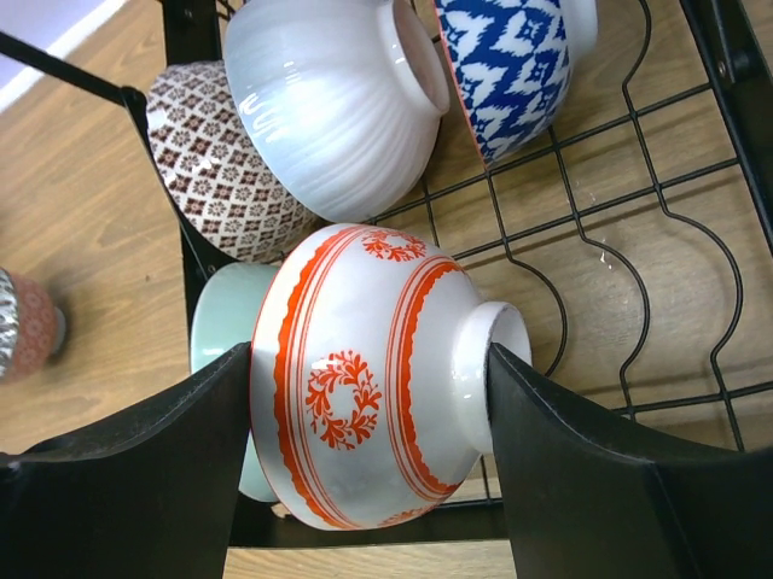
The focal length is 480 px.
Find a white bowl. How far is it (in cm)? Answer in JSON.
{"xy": [336, 81], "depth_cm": 18.9}
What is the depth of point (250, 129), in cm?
19.7
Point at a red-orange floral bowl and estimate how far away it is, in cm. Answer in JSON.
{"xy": [377, 331], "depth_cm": 13.3}
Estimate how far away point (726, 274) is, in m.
0.210
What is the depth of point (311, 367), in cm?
13.0
